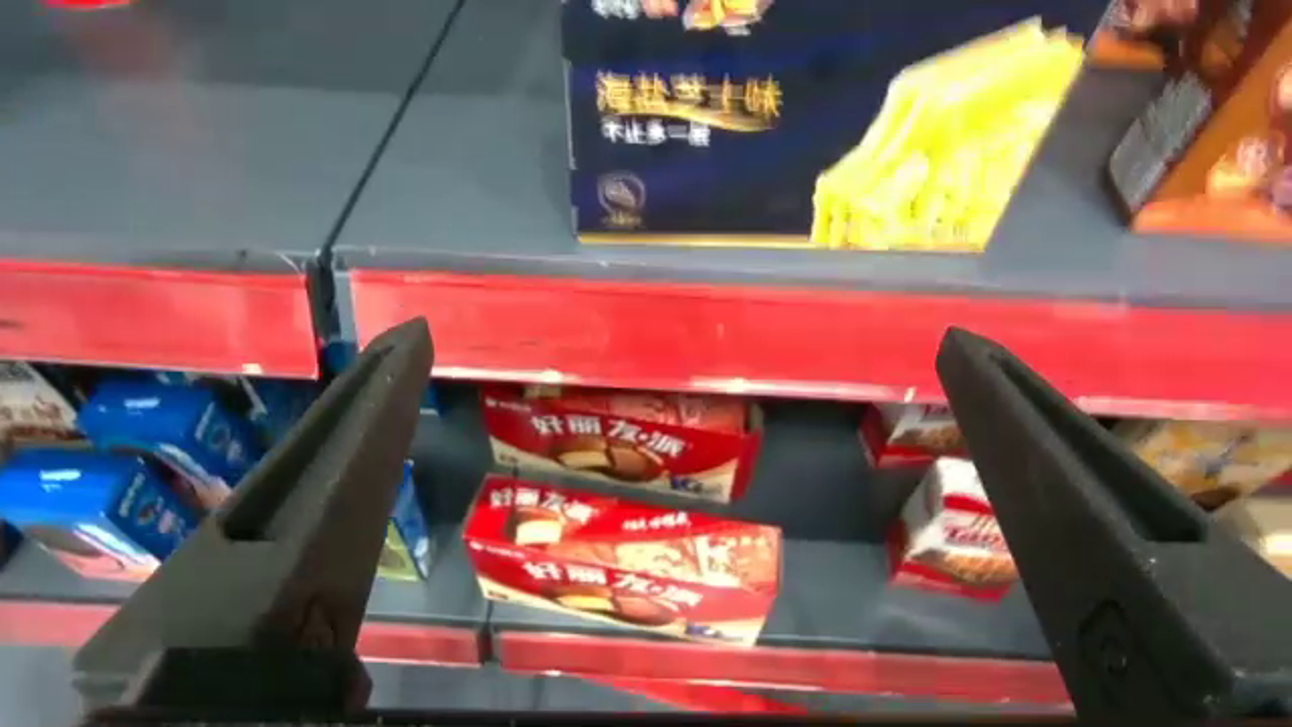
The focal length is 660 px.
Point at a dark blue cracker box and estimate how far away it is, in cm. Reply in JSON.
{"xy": [91, 503], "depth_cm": 49.2}
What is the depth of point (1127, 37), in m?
0.359
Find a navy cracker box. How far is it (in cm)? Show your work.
Pixel: (792, 122)
Edges: (570, 125), (1046, 125)
Apparent span = 1046 - 570 = 476 px
Actual span ~ 16.0 cm
Distance = focal length * actual span / apparent span = 660 * 16.0 / 476 = 22.2 cm
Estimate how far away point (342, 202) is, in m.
0.273
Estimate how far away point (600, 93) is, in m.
0.212
